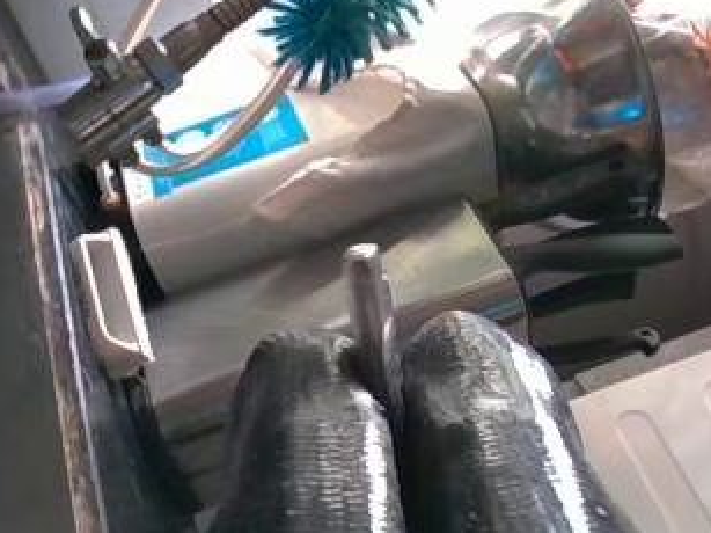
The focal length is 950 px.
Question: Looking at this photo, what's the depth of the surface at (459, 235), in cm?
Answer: 55.9 cm.

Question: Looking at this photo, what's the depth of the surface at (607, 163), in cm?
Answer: 56.6 cm.

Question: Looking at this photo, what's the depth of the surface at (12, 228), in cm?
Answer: 46.7 cm.

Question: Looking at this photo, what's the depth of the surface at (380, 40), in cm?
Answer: 45.1 cm.

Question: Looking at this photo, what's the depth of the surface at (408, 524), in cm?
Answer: 7.1 cm.

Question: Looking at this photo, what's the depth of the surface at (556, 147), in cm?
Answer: 58.5 cm.

